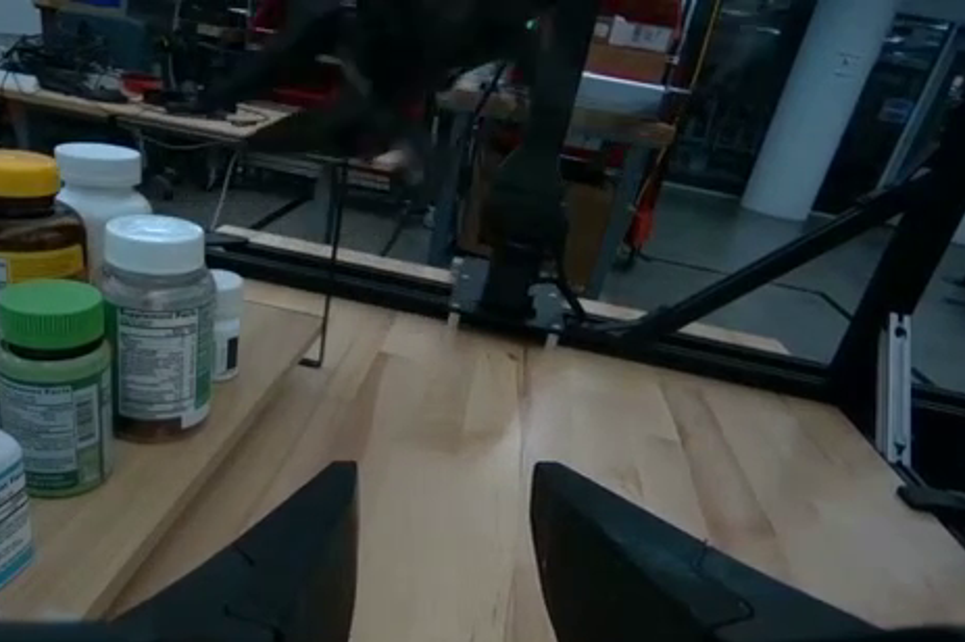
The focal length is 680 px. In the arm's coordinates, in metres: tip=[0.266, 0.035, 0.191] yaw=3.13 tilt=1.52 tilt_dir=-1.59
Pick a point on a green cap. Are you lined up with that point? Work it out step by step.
Green cap: at (53, 315)
Spot straight below the gripper: below the picture
Offset right in the picture ≈ -0.154 m
Offset up in the picture ≈ 0.187 m
Picture right, in the arm's axes = (cos(yaw), sin(yaw)) = (cos(3.13), sin(3.13)) = (-1.000, 0.012)
Picture up, in the arm's axes = (-sin(yaw), cos(yaw)) = (-0.012, -1.000)
Move = offset right · picture right + offset up · picture up = -0.154 · (-1.000, 0.012) + 0.187 · (-0.012, -1.000) = (0.152, -0.189) m
New position = tip + move = (0.266, 0.035) + (0.152, -0.189) = (0.418, -0.154) m
Length of the move = √(0.152² + (-0.189)²) = 0.243 m
Lined up (within 0.02 m)? 0.243 ≥ 0.02, so no
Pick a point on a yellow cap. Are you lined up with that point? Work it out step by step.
Yellow cap: at (9, 171)
Spot straight below the gripper: below the picture
Offset right in the picture ≈ -0.217 m
Offset up in the picture ≈ 0.276 m
Picture right, in the arm's axes = (cos(yaw), sin(yaw)) = (cos(3.13), sin(3.13)) = (-1.000, 0.012)
Picture up, in the arm's axes = (-sin(yaw), cos(yaw)) = (-0.012, -1.000)
Move = offset right · picture right + offset up · picture up = -0.217 · (-1.000, 0.012) + 0.276 · (-0.012, -1.000) = (0.214, -0.279) m
New position = tip + move = (0.266, 0.035) + (0.214, -0.279) = (0.480, -0.244) m
Length of the move = √(0.214² + (-0.279)²) = 0.352 m
Lined up (within 0.02 m)? 0.352 ≥ 0.02, so no
